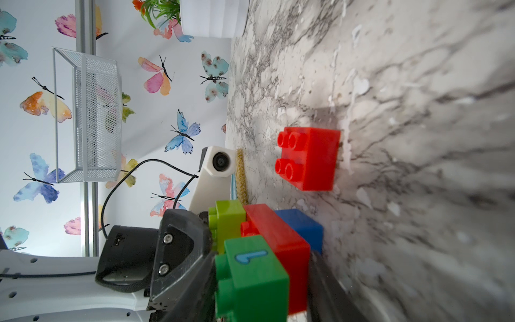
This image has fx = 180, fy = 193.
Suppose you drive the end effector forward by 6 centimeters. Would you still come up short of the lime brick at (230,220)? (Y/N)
N

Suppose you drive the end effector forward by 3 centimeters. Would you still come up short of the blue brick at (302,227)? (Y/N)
N

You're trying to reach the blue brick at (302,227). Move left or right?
Right, as far as I can tell.

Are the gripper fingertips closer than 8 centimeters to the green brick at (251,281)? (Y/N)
Y

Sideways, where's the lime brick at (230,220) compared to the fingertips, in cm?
Approximately 2 centimeters to the left.

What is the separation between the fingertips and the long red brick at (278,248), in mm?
21 millimeters from the fingertips.

